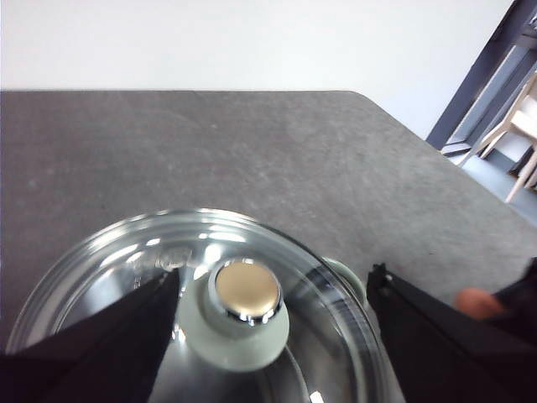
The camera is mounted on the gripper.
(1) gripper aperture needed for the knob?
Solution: 4 cm wide.
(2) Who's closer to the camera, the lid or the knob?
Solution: The nearer one is the knob.
